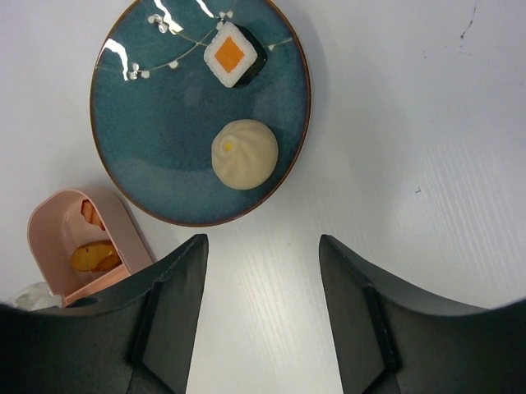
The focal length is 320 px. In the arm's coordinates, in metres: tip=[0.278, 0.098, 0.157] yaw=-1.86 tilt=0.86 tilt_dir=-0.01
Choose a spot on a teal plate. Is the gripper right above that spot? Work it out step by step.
Teal plate: pixel (159, 104)
Where the gripper would land: (315, 212)
Error right in the picture ≈ -0.148 m
Error up in the picture ≈ 0.104 m
Picture right, in the arm's axes = (cos(yaw), sin(yaw)) = (cos(-1.86), sin(-1.86)) = (-0.285, -0.958)
Picture up, in the arm's axes = (-sin(yaw), cos(yaw)) = (0.958, -0.285)
Move = error right × picture right + error up × picture up = -0.148 × (-0.285, -0.958) + 0.104 × (0.958, -0.285) = (0.142, 0.112) m
Target = tip + move = (0.278, 0.098) + (0.142, 0.112) = (0.420, 0.210) m
Length of the move = √(0.142² + 0.112²) = 0.181 m
Lined up (within 0.02 m)? 0.181 ≥ 0.02, so no
